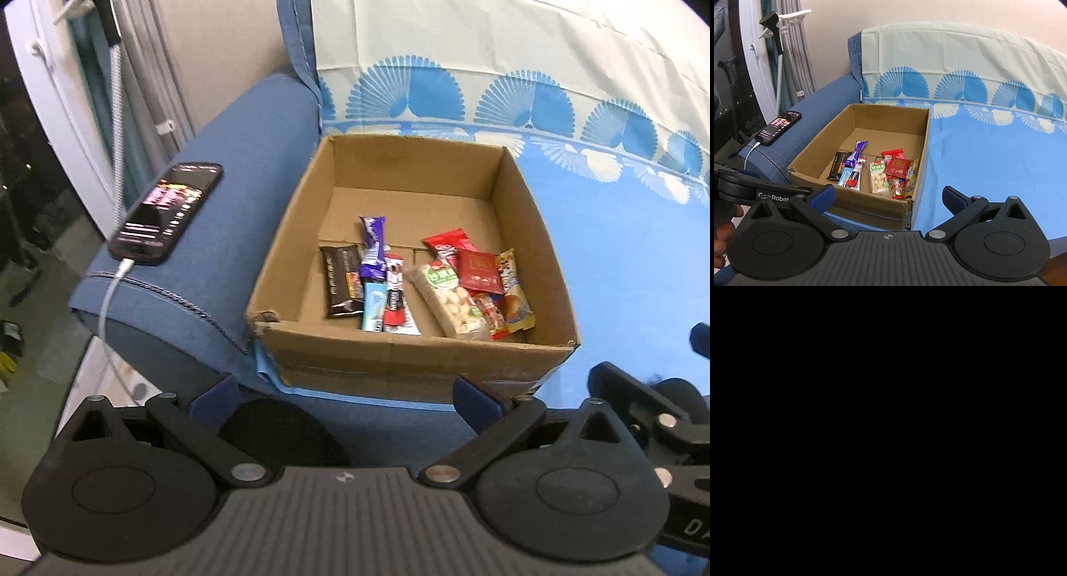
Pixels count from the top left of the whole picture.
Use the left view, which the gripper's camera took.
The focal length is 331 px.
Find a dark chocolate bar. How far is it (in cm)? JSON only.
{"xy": [339, 282], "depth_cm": 37.9}
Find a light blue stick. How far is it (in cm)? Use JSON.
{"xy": [373, 306], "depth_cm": 35.3}
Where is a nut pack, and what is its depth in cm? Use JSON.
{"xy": [447, 298], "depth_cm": 34.0}
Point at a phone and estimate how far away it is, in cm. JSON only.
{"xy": [167, 212], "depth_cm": 29.3}
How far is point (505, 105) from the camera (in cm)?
59.6
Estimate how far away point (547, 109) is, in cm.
57.5
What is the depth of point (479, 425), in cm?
10.6
